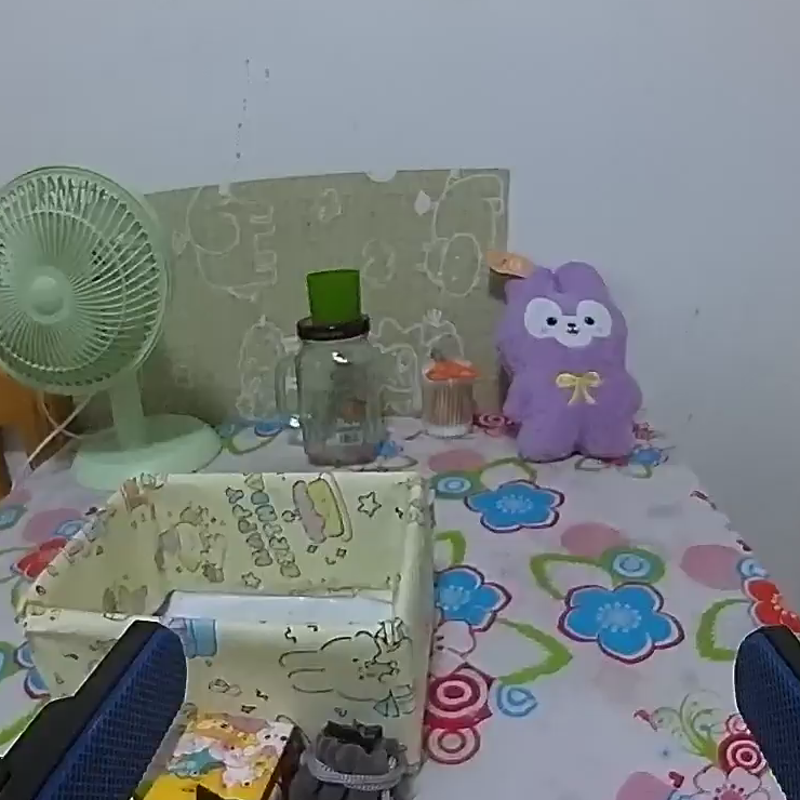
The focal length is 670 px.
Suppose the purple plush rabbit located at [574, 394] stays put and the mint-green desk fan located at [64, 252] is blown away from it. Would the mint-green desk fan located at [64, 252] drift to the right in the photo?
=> no
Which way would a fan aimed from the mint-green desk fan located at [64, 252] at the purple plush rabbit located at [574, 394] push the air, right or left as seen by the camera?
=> right
